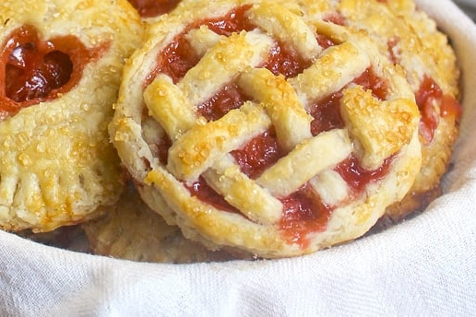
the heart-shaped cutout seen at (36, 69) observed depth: 402 mm
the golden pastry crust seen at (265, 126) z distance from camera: 369 mm
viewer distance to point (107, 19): 405 mm
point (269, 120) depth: 369 mm
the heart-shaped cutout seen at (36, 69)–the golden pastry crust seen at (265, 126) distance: 77 mm
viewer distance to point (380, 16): 414 mm
